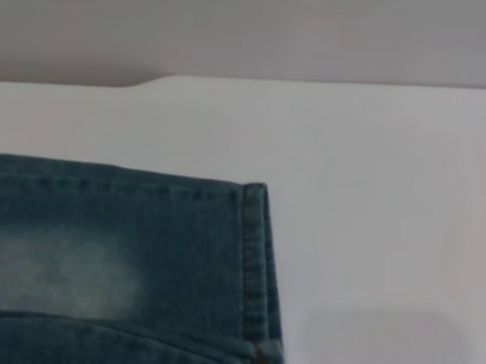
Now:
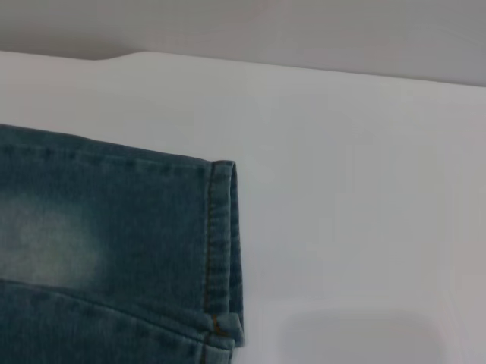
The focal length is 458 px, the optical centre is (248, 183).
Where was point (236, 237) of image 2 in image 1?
[271, 261]
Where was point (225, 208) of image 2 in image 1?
[258, 231]
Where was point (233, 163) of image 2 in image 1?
[264, 185]
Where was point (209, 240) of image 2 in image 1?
[245, 265]
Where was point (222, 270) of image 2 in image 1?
[259, 295]
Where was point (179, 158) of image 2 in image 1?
[210, 183]
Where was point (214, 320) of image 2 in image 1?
[256, 347]
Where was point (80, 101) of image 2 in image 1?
[110, 129]
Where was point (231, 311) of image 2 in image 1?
[271, 337]
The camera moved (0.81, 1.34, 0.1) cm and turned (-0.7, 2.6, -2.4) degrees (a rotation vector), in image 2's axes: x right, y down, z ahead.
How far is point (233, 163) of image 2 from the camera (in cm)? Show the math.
In image 1: (264, 185)
Lens distortion: small
With the camera's turn undone = (264, 185) rotated by (0.7, -2.6, 2.4) degrees = (243, 180)
Parallax in y = 180 - 163 = 17 px
Pixels from centre = 180 - 183 = -3 px
Depth = (focal length * move down - pixels from centre * move ahead) / parallax = (458 * 1.34 - (-3) * 0.1) / 17 = (613.72 - (-0.3)) / 17 = 614.02 / 17 = 36.1 cm
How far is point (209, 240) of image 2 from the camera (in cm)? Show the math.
In image 1: (245, 265)
Lens distortion: small
With the camera's turn undone = (245, 265) rotated by (0.7, -2.6, 2.4) degrees = (221, 259)
Parallax in y = 259 - 240 = 19 px
Pixels from centre = 259 - 183 = 76 px
Depth = (focal length * move down - pixels from centre * move ahead) / parallax = (458 * 1.34 - 76 * 0.1) / 19 = (613.72 - 7.6) / 19 = 606.12 / 19 = 31.9 cm
